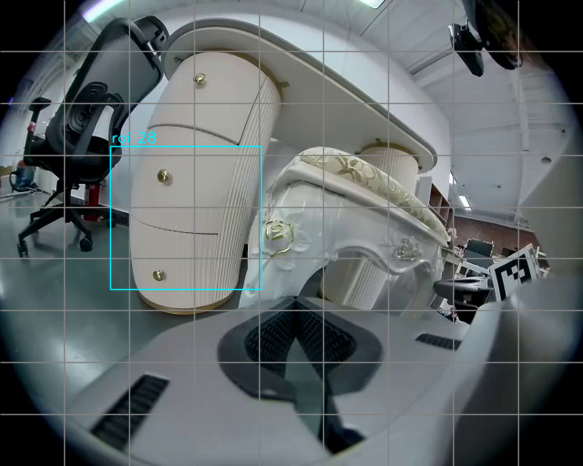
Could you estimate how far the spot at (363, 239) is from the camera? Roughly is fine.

13 centimeters

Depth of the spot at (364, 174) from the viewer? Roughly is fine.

11 centimeters

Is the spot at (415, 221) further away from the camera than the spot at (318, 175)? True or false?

true

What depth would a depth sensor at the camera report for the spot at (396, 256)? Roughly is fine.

15 centimeters

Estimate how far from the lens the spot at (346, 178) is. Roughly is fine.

11 centimeters

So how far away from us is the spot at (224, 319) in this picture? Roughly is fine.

7 centimeters

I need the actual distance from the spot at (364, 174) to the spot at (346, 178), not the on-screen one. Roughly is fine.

2 centimeters

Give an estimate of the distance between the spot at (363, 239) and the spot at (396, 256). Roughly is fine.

6 centimeters

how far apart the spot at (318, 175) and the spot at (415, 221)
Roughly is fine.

14 centimeters

